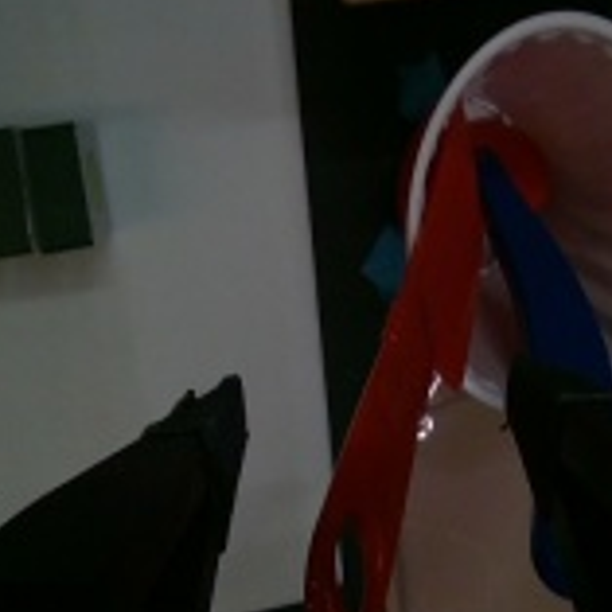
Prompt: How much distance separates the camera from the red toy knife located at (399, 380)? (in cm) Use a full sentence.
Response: Measured from the camera, the red toy knife located at (399, 380) is 16 centimeters away.

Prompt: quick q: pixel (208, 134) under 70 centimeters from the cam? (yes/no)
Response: yes

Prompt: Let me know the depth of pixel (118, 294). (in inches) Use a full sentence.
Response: The camera is separated from pixel (118, 294) by 12 inches.

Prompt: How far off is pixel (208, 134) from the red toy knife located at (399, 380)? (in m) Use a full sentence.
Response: Measured in 3D, the distance from the red toy knife located at (399, 380) to pixel (208, 134) is 0.17 meters.

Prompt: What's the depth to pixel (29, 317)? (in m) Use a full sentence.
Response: From where the picture was taken, pixel (29, 317) is about 0.30 meters away.

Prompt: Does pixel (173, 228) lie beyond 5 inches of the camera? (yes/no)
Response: yes

